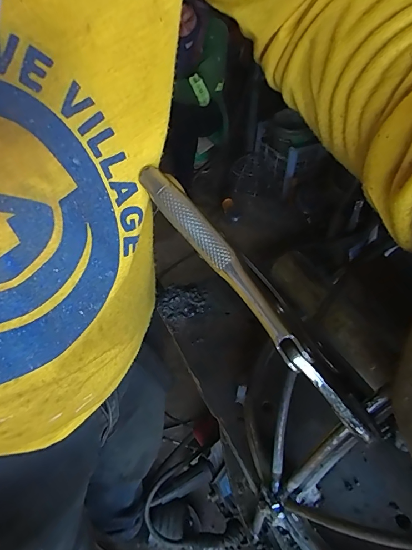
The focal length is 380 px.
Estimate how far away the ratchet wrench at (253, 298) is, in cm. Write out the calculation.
Opposite edges: (145, 169), (371, 442)
Physical span parallel to the image plane ≈ 17.0 cm
Span in pixels = √((371 − 145)² + (442 − 169)²) = 354 px
Distance = focal length × physical span ÷ span in pixels = 380 × 17.0 ÷ 354 = 18.2 cm
